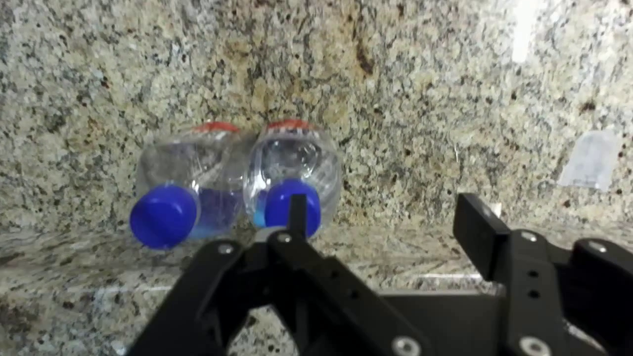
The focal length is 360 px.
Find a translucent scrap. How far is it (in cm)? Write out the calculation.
Position in the image: (591, 161)
Edges: (583, 187), (598, 130)
Size in the image = sqrt((598 - 583)**2 + (187 - 130)**2) = 59 px
Real size ~ 6.2 cm
Distance = focal length * real size / size in the image = 360 * 6.2 / 59 = 37.8 cm
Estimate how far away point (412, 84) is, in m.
0.353
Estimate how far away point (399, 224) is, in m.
0.392
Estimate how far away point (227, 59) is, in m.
0.334
